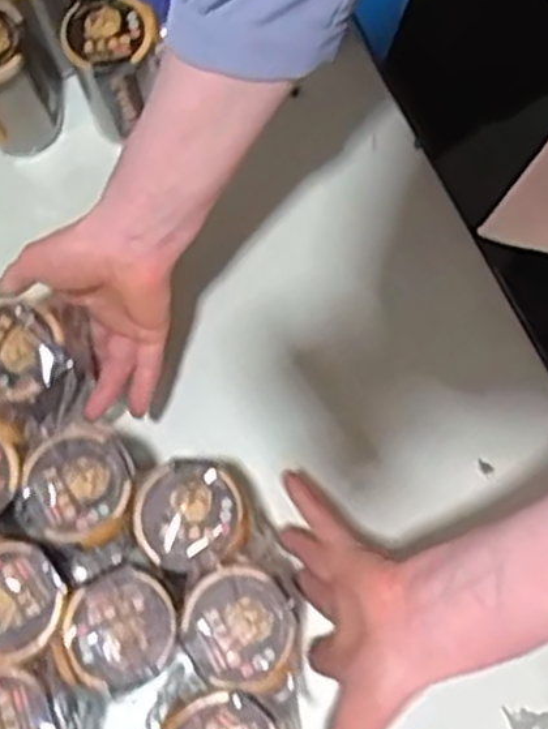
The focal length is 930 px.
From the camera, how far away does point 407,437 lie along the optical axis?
28.85 inches

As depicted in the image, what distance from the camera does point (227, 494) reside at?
0.59m

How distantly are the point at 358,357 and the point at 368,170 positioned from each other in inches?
6.29

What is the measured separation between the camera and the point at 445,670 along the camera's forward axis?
50.1cm

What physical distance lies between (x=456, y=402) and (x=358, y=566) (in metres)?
0.23

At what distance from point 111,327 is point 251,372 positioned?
136 mm

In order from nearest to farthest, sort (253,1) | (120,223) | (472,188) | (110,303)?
(253,1), (120,223), (110,303), (472,188)

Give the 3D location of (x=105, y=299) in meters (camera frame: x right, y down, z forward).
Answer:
(-0.112, -0.044, 0.616)

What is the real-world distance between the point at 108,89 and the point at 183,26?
22.6 centimetres

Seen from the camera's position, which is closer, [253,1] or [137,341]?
[253,1]

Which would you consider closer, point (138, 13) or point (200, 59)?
point (200, 59)

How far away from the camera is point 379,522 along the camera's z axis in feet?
2.35

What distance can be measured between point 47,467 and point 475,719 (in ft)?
1.15

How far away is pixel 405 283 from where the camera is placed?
2.502 ft

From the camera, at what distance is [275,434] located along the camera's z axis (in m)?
0.73

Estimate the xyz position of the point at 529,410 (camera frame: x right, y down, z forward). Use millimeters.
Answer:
(198, 34, 729)

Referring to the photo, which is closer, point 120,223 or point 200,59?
point 200,59

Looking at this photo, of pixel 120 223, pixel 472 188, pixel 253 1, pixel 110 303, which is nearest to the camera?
pixel 253 1

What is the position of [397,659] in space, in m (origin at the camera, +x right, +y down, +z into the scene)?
(0.065, 0.152, 0.511)

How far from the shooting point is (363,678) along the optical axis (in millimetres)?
535

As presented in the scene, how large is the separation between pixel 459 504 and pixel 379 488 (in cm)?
6.1

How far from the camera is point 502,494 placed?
718mm

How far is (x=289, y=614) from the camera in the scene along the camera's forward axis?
57.9 cm
